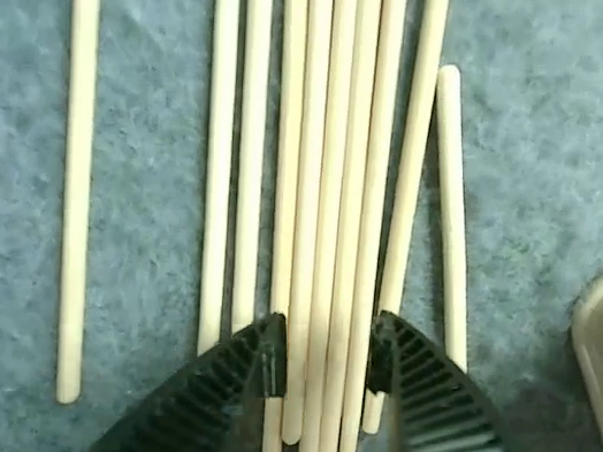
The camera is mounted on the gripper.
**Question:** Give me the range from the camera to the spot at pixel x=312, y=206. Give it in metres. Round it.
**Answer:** 0.14 m

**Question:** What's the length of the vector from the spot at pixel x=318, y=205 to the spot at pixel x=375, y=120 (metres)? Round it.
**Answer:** 0.03 m

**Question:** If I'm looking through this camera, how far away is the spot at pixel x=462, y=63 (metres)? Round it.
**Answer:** 0.13 m

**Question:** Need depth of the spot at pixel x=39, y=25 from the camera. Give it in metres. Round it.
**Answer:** 0.13 m

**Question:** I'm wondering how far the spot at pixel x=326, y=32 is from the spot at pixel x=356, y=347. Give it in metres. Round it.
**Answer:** 0.08 m

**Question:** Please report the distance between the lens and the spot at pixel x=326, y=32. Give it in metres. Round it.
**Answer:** 0.13 m

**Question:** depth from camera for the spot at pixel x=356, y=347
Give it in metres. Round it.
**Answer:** 0.14 m

